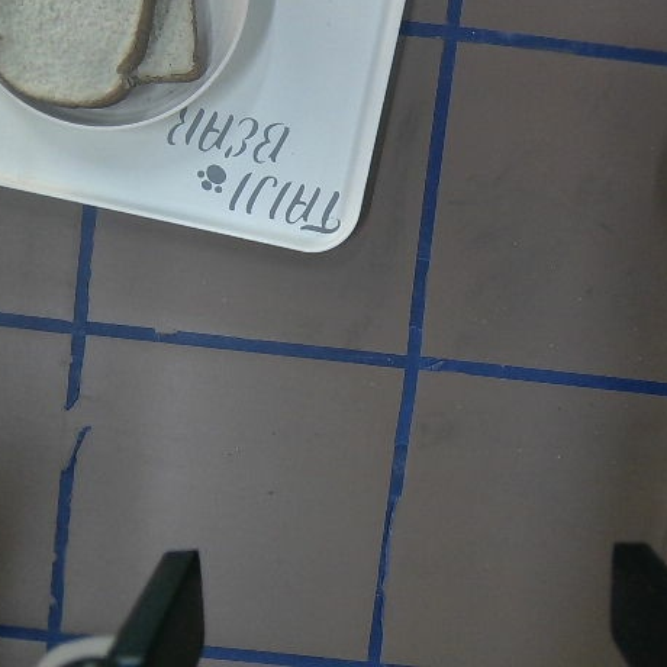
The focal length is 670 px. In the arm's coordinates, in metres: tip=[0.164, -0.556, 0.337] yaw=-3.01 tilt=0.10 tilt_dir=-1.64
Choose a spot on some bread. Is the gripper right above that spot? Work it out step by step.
Bread: pixel (70, 28)
Going straight down, the gripper lands at: (362, 390)
Error right in the image ≈ -0.189 m
Error up in the image ≈ 0.248 m
Image right, in the arm's axes = (cos(yaw), sin(yaw)) = (cos(-3.01), sin(-3.01)) = (-0.991, -0.131)
Image up, in the arm's axes = (-sin(yaw), cos(yaw)) = (0.131, -0.991)
Move = error right × image right + error up × image up = -0.189 × (-0.991, -0.131) + 0.248 × (0.131, -0.991) = (0.220, -0.221) m
Goal = tip + move = (0.164, -0.556) + (0.220, -0.221) = (0.384, -0.777) m
Distance to move = √(0.220² + (-0.221)²) = 0.312 m
Lined up (within 0.02 m)? 0.312 ≥ 0.02, so no
